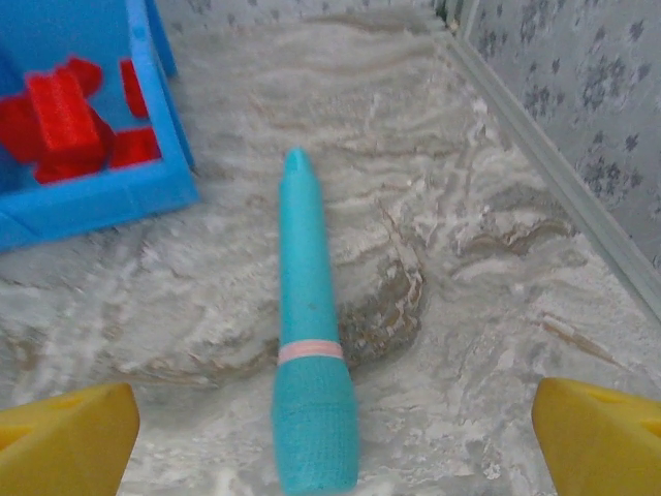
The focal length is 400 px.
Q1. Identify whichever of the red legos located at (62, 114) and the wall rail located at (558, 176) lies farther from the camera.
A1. wall rail

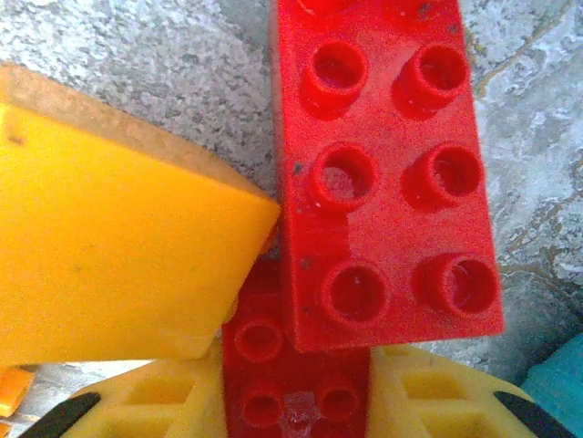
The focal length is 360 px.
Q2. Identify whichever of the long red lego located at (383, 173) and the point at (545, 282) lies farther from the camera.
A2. point at (545, 282)

